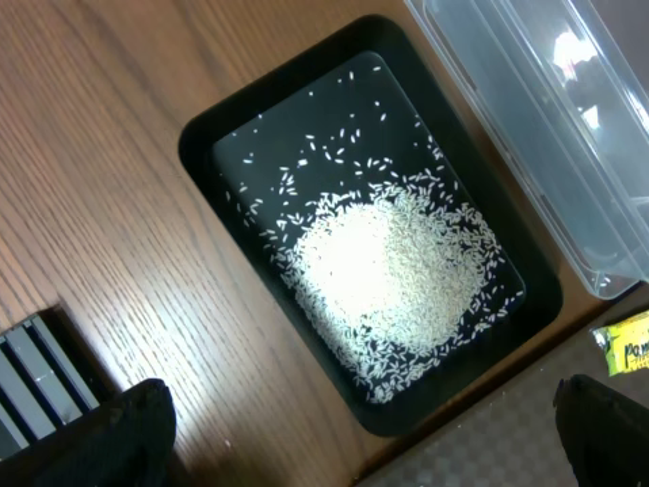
Looking through the camera, pixel [476, 56] is about 333 mm away.
The photo places pixel [189, 143] at a depth of 338 mm.
In camera coordinates, pixel [140, 470] has a depth of 86 mm.
In camera coordinates, pixel [160, 457] has a depth of 93 mm.
The estimated distance from pixel [140, 470] to pixel [476, 56] is 347 mm.
Looking through the camera, pixel [94, 206] is about 342 mm away.
The 3D distance between pixel [94, 206] and pixel [415, 242] comes to 247 mm.
